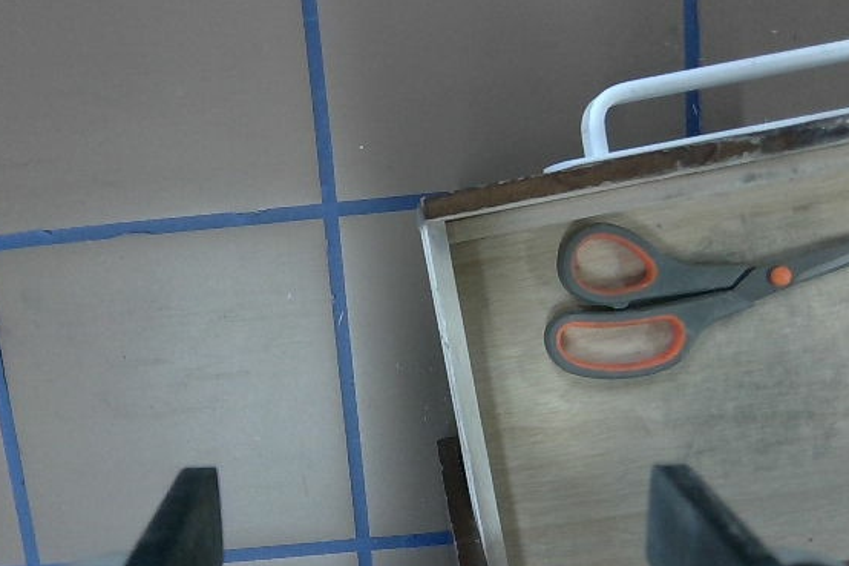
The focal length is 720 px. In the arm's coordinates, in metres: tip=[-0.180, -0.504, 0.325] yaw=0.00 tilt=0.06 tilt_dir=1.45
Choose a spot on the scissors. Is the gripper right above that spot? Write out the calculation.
Scissors: pixel (662, 299)
Spot straight below the gripper: (408, 286)
Offset right in the image ~ 0.124 m
Offset up in the image ~ 0.007 m
Image right, in the arm's axes = (cos(yaw), sin(yaw)) = (cos(0.00), sin(0.00)) = (1.000, 0.000)
Image up, in the arm's axes = (-sin(yaw), cos(yaw)) = (0.000, 1.000)
Move = offset right * image right + offset up * image up = 0.124 * (1.000, 0.000) + 0.007 * (0.000, 1.000) = (0.124, 0.007) m
New position = tip + move = (-0.180, -0.504) + (0.124, 0.007) = (-0.056, -0.497) m
Distance to move = sqrt(0.124**2 + 0.007**2) = 0.124 m
Lined up (within 0.02 m)? 0.124 >= 0.02, so no
